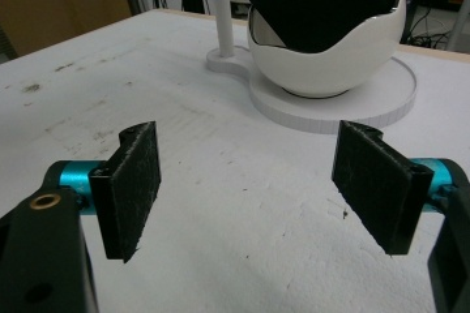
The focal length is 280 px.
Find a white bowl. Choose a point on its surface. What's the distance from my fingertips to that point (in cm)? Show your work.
Where the fingertips would meet: at (246, 172), depth ≈ 11.2 cm
White bowl: at (325, 61), depth ≈ 22.2 cm
Ahead = object depth - fingertip depth = 22.2 - 11.2 = 11.0 cm
Right of the fingertips ≈ 7.1 cm
Down from the fingertips ≈ -8.0 cm
Distance = sqrt(ahead^2 + right^2 + down^2) = sqrt(11.0^2 + 7.1^2 + (-8.0)^2) = 15.3 cm
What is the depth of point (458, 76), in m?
0.294
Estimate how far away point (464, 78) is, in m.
0.289
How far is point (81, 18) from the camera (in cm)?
170.9
